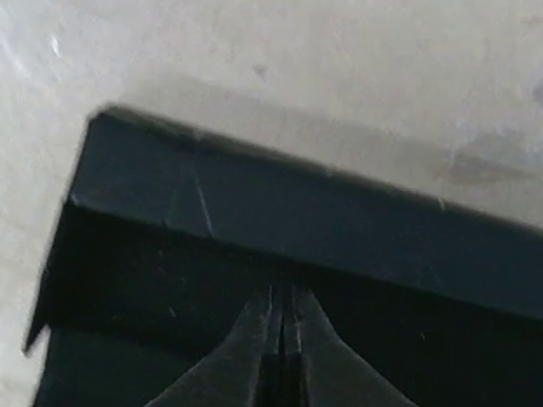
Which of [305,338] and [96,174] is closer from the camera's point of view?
[305,338]

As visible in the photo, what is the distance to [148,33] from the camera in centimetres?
15.8

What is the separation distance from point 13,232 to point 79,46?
0.046m

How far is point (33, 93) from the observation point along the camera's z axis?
0.157 metres

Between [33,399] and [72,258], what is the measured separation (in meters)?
0.039

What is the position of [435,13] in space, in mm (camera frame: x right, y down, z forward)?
(39, -45, 163)

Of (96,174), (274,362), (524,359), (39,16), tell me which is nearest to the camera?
(274,362)

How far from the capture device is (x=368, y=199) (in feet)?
0.470

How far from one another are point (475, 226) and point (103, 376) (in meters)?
0.095

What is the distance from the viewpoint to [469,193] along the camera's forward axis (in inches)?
6.75

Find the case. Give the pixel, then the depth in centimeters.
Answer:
(416, 272), 14.3 centimeters

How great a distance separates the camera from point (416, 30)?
16.4cm

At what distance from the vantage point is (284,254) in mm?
139

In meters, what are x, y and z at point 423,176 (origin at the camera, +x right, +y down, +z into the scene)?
(0.038, -0.007, 0.169)

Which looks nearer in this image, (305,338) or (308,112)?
(305,338)

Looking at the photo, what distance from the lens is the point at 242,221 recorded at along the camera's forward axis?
13.7cm

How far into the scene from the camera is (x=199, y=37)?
0.521ft

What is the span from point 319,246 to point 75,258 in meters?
0.057
